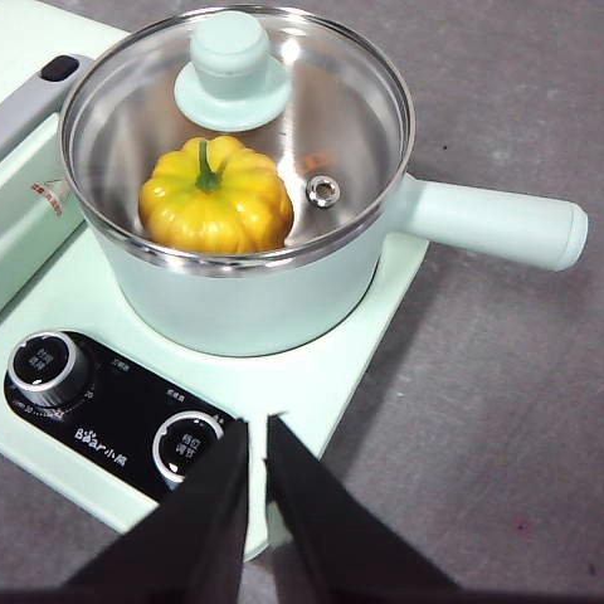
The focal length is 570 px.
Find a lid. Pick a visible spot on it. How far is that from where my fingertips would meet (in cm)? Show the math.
Where the fingertips would meet: pixel (259, 436), depth ~ 12.3 cm
Lid: pixel (341, 131), depth ~ 27.5 cm
Forward = object depth - fingertip depth = 27.5 - 12.3 = 15.2 cm
Right of the fingertips ~ 4.1 cm
Down from the fingertips ~ -11.1 cm
Straight-line distance = sqrt(forward**2 + right**2 + down**2) = sqrt(15.2**2 + 4.1**2 + (-11.1)**2) = 19.3 cm
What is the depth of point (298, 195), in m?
0.294
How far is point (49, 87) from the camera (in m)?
0.297
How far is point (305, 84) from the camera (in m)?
0.274
